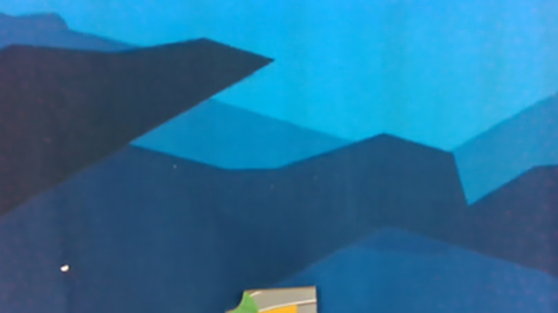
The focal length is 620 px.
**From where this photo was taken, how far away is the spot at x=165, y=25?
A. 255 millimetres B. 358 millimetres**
A. 255 millimetres

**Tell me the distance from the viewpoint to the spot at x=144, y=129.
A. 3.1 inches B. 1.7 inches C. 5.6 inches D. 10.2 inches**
D. 10.2 inches

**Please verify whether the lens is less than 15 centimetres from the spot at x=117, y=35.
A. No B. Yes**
A. No

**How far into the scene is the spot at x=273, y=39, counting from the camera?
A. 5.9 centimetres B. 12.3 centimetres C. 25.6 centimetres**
C. 25.6 centimetres

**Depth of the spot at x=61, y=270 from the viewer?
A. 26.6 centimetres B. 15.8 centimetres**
A. 26.6 centimetres

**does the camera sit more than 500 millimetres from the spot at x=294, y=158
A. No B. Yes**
A. No

